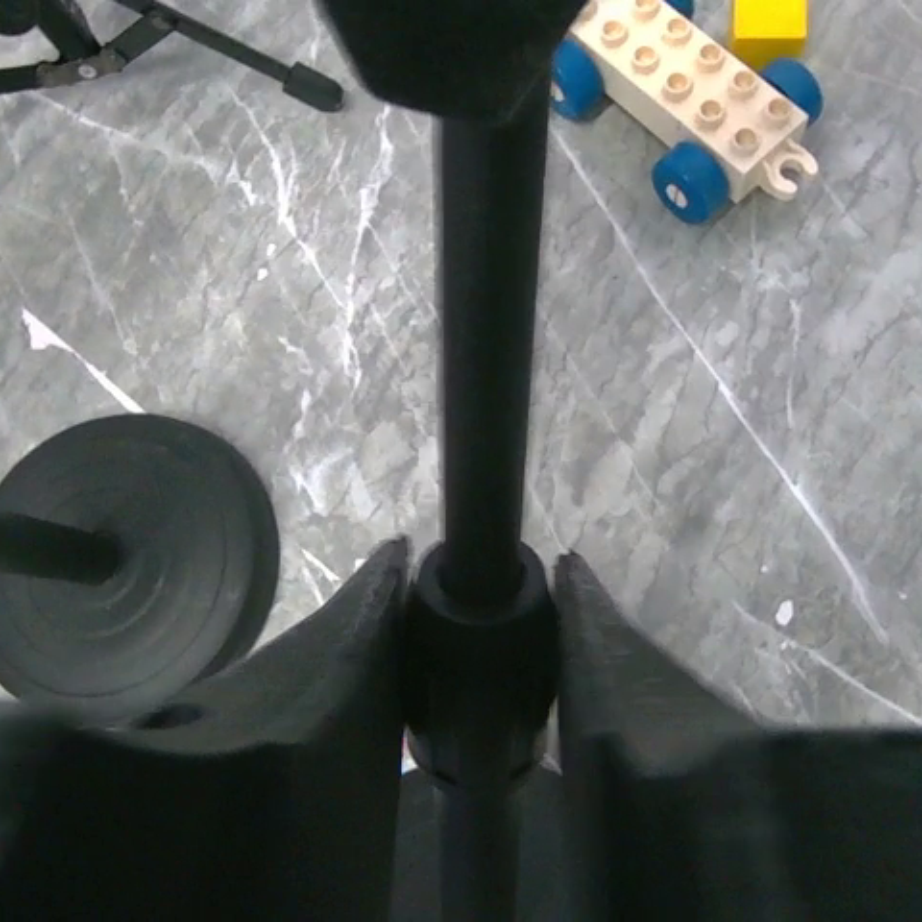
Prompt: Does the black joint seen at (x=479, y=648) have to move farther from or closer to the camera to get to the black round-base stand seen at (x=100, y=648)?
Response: Farther

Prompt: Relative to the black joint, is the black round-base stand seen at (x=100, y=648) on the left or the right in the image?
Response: Left

